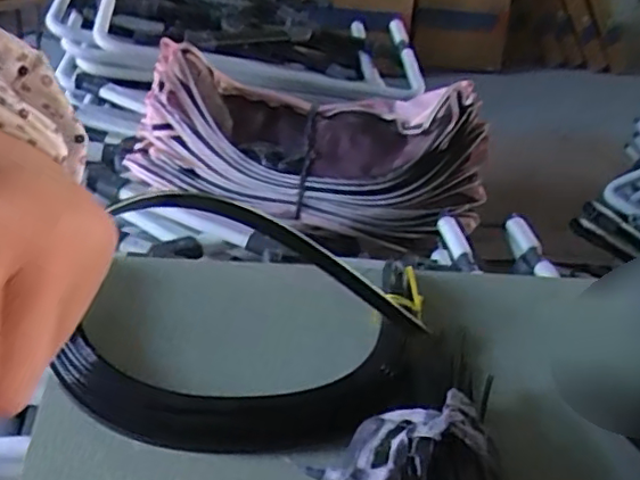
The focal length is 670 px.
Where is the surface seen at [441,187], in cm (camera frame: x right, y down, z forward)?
(22.3, -9.7, 122.3)

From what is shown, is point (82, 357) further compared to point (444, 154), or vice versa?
point (444, 154)

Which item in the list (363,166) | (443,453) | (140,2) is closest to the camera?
(443,453)

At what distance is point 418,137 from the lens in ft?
4.020

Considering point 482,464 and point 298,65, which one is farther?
point 298,65

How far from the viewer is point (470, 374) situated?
796 millimetres

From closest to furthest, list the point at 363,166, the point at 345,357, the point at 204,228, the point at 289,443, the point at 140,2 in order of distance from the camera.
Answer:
the point at 289,443 → the point at 345,357 → the point at 204,228 → the point at 363,166 → the point at 140,2

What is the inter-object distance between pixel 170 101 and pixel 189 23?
65.2 centimetres

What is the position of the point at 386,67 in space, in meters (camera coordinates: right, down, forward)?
(0.201, -0.521, 2.009)

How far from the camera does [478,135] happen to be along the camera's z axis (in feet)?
3.973

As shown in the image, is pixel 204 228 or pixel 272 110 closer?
pixel 204 228

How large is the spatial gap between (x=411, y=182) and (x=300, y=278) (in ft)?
1.327

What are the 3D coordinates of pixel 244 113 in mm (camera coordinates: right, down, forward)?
(-153, -257, 1348)

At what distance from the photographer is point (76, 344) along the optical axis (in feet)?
2.362

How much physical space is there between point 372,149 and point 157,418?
29.55 inches

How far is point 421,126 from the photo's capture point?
1.221m

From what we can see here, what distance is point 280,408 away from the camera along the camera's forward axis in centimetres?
68.2

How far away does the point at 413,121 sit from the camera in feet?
4.043

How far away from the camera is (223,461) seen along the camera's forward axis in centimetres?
66.5

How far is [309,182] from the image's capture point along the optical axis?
1224 mm

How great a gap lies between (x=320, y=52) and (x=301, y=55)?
0.171 ft

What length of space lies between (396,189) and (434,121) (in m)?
0.139

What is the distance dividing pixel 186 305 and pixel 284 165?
0.449 meters
